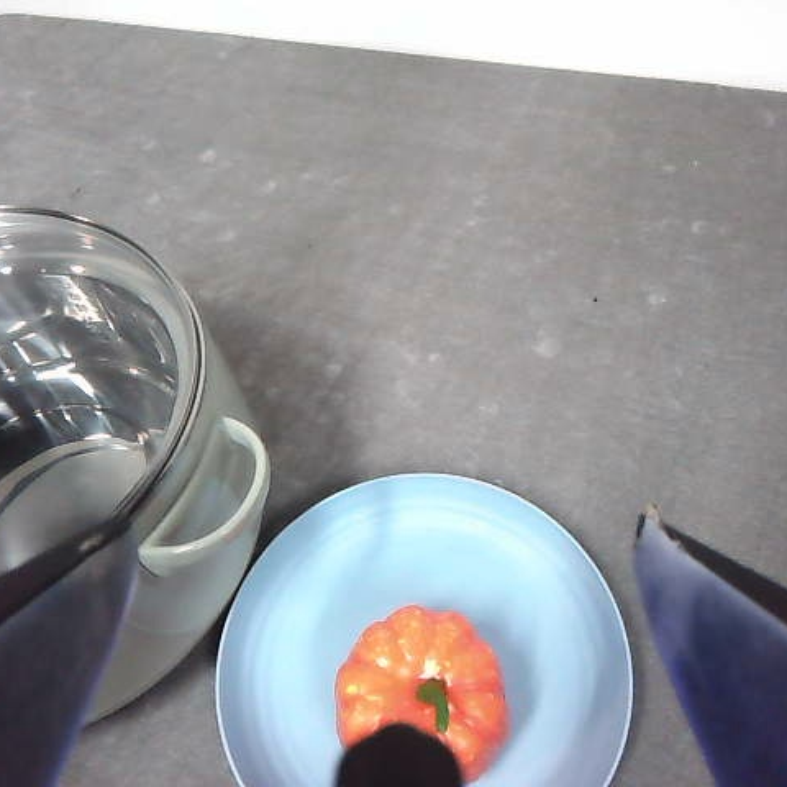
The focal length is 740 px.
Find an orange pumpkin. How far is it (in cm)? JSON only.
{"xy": [418, 668], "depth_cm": 32.3}
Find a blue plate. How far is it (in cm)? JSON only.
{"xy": [441, 541], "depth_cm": 41.6}
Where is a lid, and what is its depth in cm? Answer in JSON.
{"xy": [43, 409], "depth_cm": 44.9}
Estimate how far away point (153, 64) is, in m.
0.78
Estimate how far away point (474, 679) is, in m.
0.32
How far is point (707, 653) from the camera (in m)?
0.11
